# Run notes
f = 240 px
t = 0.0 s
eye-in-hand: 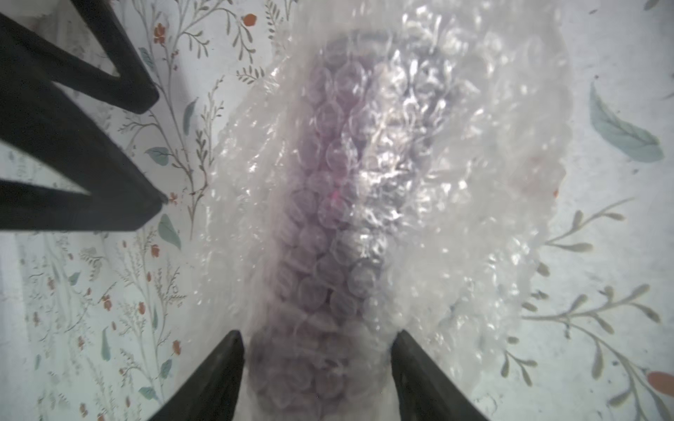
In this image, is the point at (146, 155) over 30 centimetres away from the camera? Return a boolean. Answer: False
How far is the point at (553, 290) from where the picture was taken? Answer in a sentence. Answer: The z-distance from the camera to the point at (553, 290) is 9.4 centimetres.
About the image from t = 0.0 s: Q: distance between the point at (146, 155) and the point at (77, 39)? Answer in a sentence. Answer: The real-world distance between the point at (146, 155) and the point at (77, 39) is approximately 15.6 centimetres.
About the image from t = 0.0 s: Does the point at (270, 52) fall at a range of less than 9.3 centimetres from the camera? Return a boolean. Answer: False
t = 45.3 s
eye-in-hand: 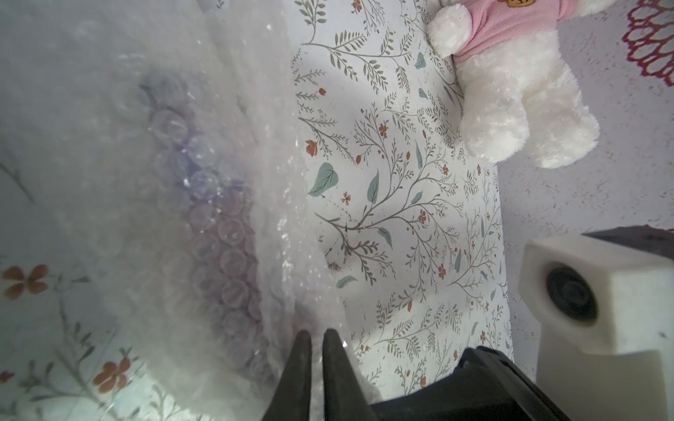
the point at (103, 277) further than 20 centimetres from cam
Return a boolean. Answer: False
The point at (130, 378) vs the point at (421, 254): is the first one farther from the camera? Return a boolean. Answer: False
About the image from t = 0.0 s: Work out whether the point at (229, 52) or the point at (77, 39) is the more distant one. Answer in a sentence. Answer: Of the point at (229, 52) and the point at (77, 39), the more remote from the camera is the point at (77, 39).
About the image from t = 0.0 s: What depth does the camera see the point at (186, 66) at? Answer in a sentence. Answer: The point at (186, 66) has a depth from the camera of 17.1 centimetres.
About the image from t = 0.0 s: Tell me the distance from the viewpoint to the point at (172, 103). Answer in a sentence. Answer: Measured from the camera, the point at (172, 103) is 18.0 centimetres away.
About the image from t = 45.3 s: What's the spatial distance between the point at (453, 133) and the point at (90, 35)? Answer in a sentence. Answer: As the crow flies, the point at (453, 133) to the point at (90, 35) is 36.6 centimetres.
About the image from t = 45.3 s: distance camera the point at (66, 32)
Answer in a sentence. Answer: From the lens, the point at (66, 32) is about 9.4 centimetres away.
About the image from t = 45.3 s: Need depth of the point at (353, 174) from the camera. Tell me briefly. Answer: The depth of the point at (353, 174) is 20.1 centimetres.
